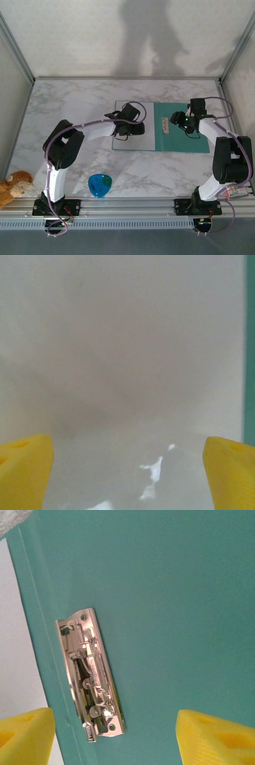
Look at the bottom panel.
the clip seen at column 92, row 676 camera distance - 159 millimeters
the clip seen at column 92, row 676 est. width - 33 millimeters
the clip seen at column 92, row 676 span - 96 millimeters
